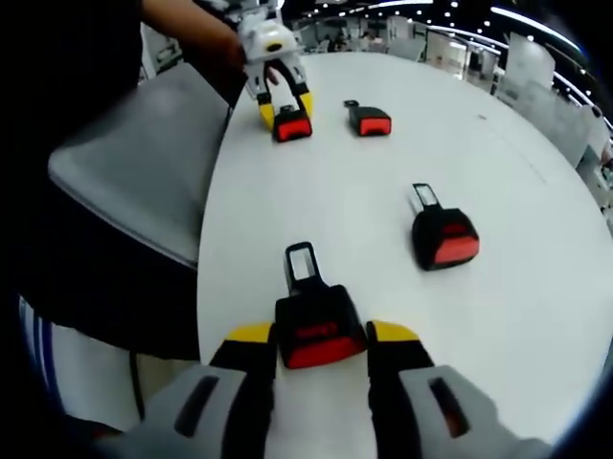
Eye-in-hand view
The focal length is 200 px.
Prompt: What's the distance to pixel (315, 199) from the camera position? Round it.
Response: The z-distance from the camera to pixel (315, 199) is 19 cm.

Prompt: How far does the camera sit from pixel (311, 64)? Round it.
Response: Pixel (311, 64) has a depth from the camera of 71 cm.

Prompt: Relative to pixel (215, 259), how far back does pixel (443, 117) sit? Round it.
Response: The depth gap between pixel (215, 259) and the farther pixel (443, 117) is 13 cm.

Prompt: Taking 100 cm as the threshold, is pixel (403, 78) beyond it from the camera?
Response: no

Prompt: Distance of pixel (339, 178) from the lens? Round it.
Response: From the lens, pixel (339, 178) is about 21 cm away.

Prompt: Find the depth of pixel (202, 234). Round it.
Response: Relative to the camera, pixel (202, 234) sits at a depth of 19 cm.

